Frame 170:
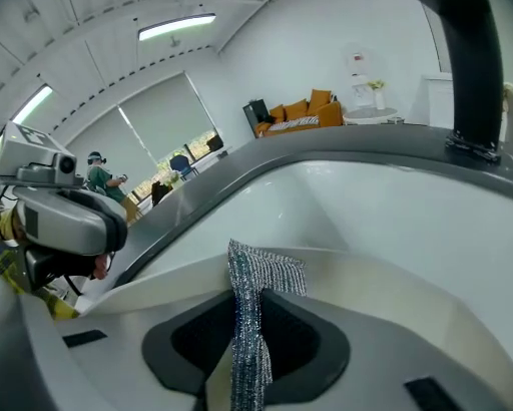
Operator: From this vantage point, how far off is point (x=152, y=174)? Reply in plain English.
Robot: About 284.1 centimetres from the camera.
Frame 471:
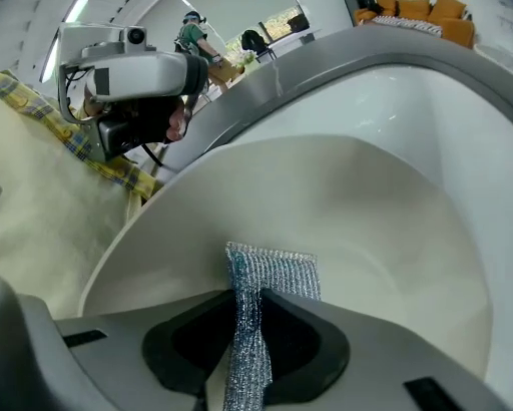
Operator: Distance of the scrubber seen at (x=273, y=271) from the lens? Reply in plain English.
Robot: It's roughly 11.1 centimetres from the lens.
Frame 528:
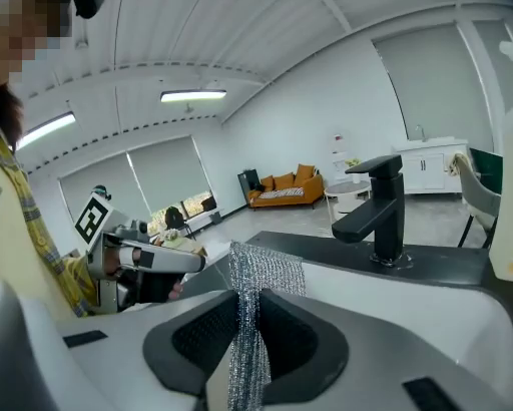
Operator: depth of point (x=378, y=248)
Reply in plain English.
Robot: Roughly 22.1 centimetres.
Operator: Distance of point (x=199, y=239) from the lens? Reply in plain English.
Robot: That's 314.6 centimetres.
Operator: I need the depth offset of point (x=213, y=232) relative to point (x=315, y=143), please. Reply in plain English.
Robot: Depth difference is 62.9 centimetres.
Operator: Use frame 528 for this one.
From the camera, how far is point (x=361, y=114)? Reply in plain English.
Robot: 194.0 centimetres from the camera.
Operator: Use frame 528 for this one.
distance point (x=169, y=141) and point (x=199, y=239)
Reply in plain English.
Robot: Best guess: 242.7 centimetres.
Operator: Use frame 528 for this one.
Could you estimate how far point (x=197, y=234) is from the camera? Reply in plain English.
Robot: That's 346.1 centimetres.
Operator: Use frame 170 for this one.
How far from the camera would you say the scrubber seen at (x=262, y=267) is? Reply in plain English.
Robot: It's about 10.9 centimetres away.
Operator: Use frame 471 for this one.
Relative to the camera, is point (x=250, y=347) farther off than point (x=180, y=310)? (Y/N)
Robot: Y
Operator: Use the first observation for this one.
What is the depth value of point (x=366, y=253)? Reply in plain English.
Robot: Roughly 14.8 centimetres.
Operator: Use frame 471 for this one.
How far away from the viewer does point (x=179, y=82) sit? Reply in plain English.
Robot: About 6.5 centimetres from the camera.
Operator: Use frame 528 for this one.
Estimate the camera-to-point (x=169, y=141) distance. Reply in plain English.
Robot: Estimated at 318.7 centimetres.
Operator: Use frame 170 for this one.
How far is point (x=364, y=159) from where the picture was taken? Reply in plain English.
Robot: 12.5 centimetres or so.
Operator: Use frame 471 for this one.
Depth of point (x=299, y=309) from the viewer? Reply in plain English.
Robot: Approximately 7.0 centimetres.
